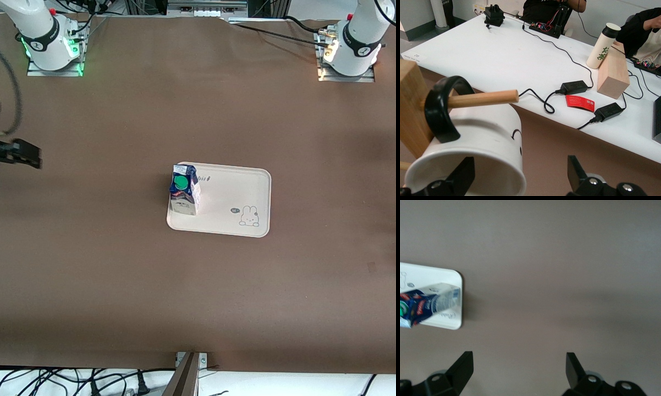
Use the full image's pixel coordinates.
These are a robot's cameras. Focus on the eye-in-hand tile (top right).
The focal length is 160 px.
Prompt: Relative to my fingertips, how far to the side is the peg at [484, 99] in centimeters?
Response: That's 2.4 centimeters left.

